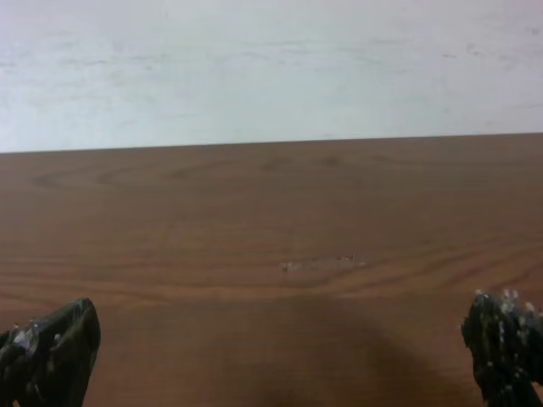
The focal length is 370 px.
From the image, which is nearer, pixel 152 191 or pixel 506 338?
pixel 506 338

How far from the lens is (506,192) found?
0.459m

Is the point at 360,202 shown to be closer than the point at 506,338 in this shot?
No

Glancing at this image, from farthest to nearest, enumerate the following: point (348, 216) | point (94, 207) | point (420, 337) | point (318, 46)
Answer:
point (318, 46)
point (94, 207)
point (348, 216)
point (420, 337)

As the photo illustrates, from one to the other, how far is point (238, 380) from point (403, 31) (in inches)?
20.01

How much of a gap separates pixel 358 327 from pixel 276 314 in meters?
0.067

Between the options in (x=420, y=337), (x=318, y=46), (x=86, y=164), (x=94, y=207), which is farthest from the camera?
(x=86, y=164)

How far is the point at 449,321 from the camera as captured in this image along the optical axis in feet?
0.976

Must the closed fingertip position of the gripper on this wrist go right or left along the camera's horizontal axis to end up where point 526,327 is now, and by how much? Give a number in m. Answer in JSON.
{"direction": "right", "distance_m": 0.051}

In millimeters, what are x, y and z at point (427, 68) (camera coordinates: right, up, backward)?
(237, 206, -554)

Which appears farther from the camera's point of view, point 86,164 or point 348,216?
point 86,164

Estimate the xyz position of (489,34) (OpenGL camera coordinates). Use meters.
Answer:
(0.320, 0.249, -0.531)

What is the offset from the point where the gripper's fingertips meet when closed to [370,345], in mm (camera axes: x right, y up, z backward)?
(76, -75, -187)

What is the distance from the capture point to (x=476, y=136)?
0.614 metres

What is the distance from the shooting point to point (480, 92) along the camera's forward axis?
0.574 meters

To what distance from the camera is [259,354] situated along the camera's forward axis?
27.9 centimetres

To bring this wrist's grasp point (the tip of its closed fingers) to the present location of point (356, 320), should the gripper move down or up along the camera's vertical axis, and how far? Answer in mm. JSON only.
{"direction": "down", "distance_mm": 62}

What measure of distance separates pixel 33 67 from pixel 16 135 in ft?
0.404

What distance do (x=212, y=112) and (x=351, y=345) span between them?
0.426 m

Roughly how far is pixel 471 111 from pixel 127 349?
59.5cm

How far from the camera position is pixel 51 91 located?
56.6 centimetres

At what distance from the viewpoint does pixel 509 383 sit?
0.267 ft

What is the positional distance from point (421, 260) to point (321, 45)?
344mm

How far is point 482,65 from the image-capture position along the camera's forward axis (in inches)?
21.74

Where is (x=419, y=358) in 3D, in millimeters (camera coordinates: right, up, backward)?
(109, -115, -270)

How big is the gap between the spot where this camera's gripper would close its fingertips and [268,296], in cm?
23.7

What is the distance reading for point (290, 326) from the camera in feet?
0.984
